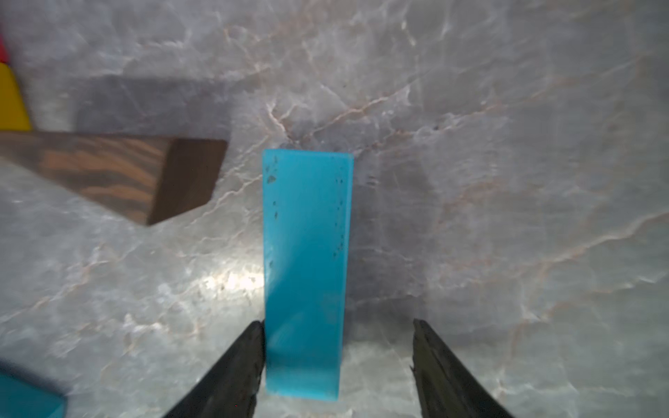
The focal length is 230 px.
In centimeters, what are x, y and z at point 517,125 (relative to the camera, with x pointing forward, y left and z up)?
(8.4, -6.6, 2.6)

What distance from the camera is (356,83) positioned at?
0.274 feet

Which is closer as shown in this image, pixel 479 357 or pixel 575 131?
pixel 575 131

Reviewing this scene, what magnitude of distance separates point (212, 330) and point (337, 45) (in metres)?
0.122

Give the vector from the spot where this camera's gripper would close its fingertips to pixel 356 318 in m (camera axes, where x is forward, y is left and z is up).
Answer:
(0.007, -0.009, 0.005)

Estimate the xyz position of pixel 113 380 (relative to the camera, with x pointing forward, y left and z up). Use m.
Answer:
(0.116, 0.109, -0.081)

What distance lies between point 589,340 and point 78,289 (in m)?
0.225

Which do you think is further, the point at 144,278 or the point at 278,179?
the point at 144,278

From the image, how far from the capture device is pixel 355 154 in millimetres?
88

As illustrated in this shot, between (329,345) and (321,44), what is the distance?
0.328 feet

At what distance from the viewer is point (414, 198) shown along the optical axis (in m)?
0.091

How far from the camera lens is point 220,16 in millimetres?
81

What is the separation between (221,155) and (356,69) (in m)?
0.058

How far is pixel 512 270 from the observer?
9.5 centimetres

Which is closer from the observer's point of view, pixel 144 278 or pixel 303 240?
pixel 303 240

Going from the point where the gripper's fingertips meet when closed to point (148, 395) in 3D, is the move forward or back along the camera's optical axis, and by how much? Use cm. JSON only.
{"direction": "forward", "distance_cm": 2.1}

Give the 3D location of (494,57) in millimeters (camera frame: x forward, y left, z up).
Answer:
(80, -55, 47)

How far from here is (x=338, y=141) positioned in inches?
3.46

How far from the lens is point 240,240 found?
0.098 meters

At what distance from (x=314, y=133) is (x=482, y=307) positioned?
0.314 feet

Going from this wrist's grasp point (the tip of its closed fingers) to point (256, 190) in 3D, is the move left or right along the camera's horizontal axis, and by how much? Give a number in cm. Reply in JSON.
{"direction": "left", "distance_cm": 3.2}

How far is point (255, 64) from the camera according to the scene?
0.084 metres

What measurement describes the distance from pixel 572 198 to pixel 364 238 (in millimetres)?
79

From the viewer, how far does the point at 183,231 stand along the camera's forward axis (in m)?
0.098

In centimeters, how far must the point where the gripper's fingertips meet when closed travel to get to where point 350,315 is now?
1.1
